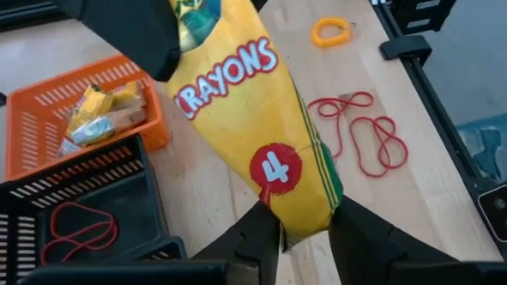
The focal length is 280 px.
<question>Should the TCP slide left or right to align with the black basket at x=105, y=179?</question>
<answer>Left.</answer>
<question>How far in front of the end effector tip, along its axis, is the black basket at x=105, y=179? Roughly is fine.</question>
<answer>7 in.</answer>
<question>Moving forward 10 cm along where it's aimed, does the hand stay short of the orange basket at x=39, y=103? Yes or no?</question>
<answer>Yes.</answer>
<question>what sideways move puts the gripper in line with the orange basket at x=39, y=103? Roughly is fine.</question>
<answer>Left by 11 in.</answer>
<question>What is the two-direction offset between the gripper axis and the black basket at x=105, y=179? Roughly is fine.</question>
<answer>Left by 8 in, down by 3 in.</answer>
